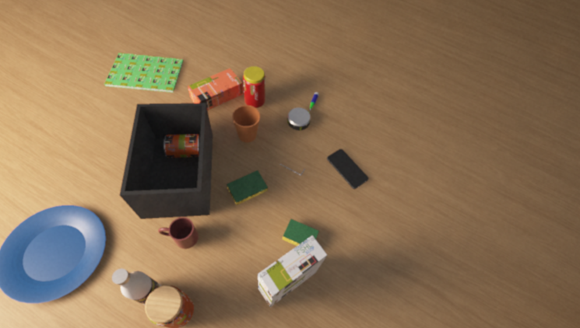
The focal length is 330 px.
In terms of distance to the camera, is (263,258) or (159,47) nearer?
(263,258)

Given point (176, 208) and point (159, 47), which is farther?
point (159, 47)

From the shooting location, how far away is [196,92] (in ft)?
3.792

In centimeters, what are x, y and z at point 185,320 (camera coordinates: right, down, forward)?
(-25.7, 38.8, 81.3)

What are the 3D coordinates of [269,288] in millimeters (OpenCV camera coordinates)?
(-44, 275, 719)

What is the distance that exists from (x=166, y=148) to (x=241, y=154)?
0.238m

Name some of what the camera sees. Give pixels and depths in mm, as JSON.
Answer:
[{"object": "bottle", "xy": [135, 284], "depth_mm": 723}, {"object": "box", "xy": [216, 88], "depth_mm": 1172}, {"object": "book", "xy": [144, 72], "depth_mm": 1255}, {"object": "sponge", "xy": [298, 232], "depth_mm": 958}]

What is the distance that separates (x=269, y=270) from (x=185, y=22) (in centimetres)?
118.0

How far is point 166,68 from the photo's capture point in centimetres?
127.6

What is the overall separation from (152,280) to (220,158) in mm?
440

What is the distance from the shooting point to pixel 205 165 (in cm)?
95.5

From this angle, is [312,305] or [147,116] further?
[147,116]

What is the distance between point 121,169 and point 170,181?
16.2 cm

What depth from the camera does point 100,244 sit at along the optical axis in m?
0.917

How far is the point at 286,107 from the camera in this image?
1.235 m

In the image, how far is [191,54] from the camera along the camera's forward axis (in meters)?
1.338

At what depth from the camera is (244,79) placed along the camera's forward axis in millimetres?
1118

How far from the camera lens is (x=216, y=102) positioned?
46.89 inches
